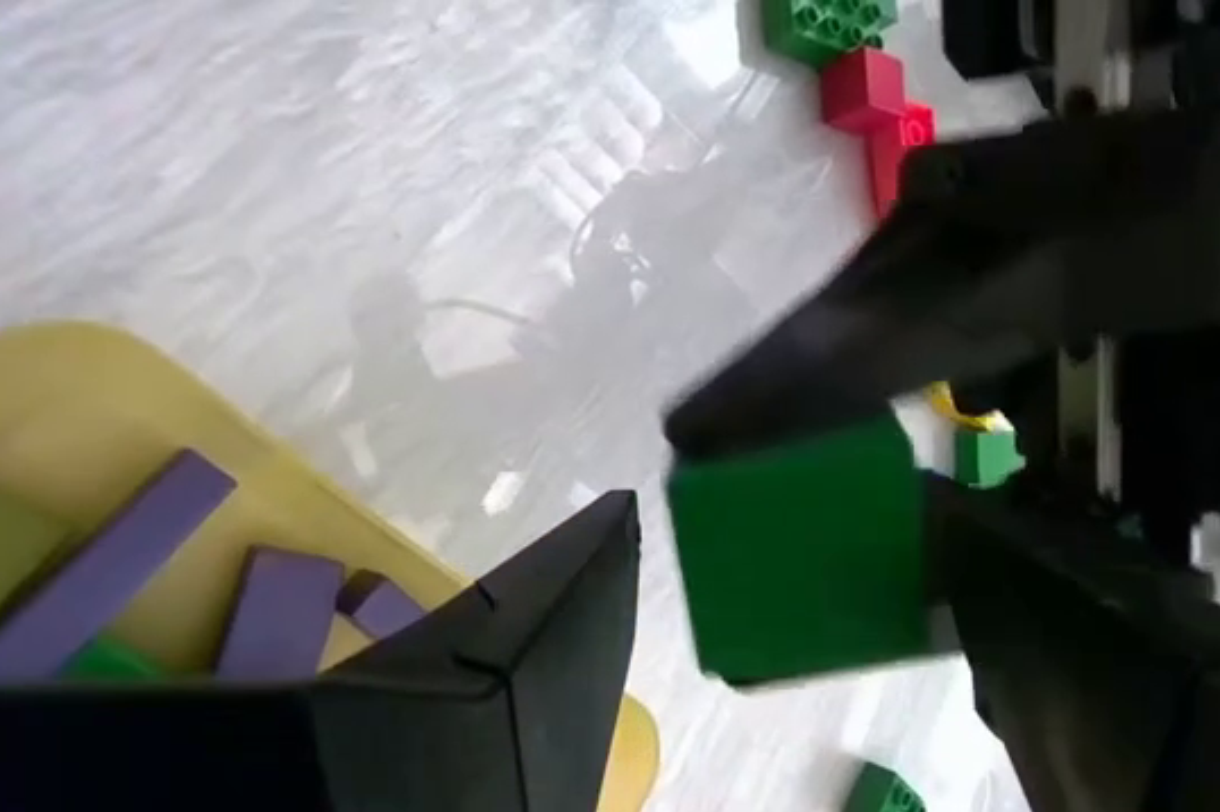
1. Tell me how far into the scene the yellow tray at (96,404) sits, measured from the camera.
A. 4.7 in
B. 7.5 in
B
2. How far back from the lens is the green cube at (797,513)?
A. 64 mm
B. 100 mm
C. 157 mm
B
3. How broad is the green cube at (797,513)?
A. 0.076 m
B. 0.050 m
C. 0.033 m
C
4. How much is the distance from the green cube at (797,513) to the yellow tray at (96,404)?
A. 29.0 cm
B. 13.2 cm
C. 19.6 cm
C
